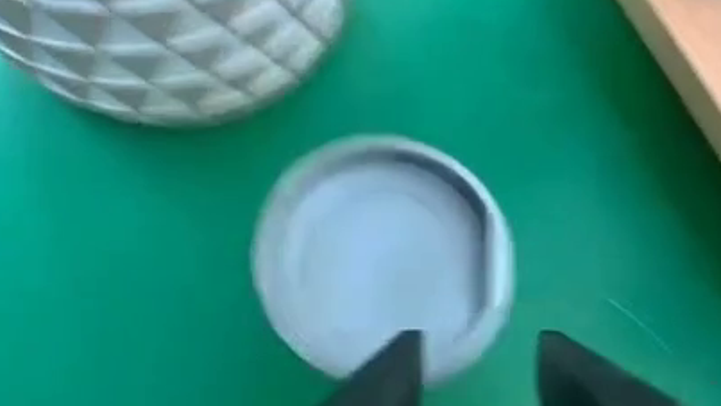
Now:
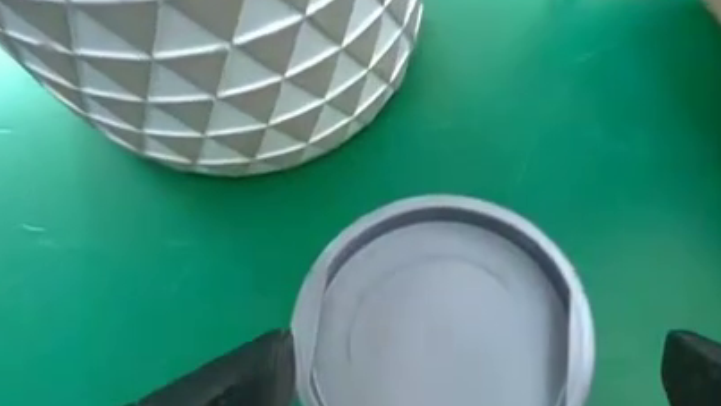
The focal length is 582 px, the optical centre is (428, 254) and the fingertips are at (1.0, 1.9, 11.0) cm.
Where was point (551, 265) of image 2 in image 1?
[472, 193]
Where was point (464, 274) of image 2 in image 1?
[399, 205]
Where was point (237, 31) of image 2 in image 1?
out of view
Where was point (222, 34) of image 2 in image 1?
out of view
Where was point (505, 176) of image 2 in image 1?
[430, 119]
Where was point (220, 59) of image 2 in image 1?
[173, 13]
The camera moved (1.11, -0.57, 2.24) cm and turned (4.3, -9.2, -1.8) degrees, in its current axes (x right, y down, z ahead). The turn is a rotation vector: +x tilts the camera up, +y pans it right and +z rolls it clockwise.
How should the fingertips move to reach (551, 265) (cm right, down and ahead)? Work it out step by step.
Same point in image 1: (472, 193)
Lens distortion: small
Corrected for the turn = (472, 193) rotated by (-4.3, 9.2, 1.8) degrees = (569, 239)
Parallax in y = 239 - 265 = -26 px
Pixels from centre = 239 - 254 = -15 px
Depth = (focal length · move down - pixels from centre · move ahead) / parallax = (582 · (-0.57) - (-15) · 2.24) / (-26) = (-331.74 - (-33.6)) / (-26) = -298.14 / (-26) = 11.5 cm
Right of the camera = (x - centre x) · depth / focal length = (551 - 428) · 11.5 / 582 = 2.4 cm
Down from the camera = (y - centre y) · depth / focal length = (265 - 254) · 11.5 / 582 = 0.2 cm
Offset = (right, down, depth) - fingertips = (2.4, 0.2, 11.5) - (1.0, 1.9, 11.0) = (1.4, -1.7, 0.5) cm
Is that point where the fingertips would close? maybe
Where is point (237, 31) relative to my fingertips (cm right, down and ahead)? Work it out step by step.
Same point in image 1: out of view, so can't triangulate
Estimated depth ≈ 13.0 cm
Right of the camera = (x - centre x) · depth / focal length = (237 - 428) · 13.0 / 582 = -4.3 cm
Down from the camera = (y - centre y) · depth / focal length = (31 - 254) · 13.0 / 582 = -5.0 cm
Offset = (right, down, depth) - fingertips = (-4.3, -5.0, 13.0) - (1.0, 1.9, 11.0) = (-5.3, -6.9, 2.0) cm
Is that point where the fingertips would close? no
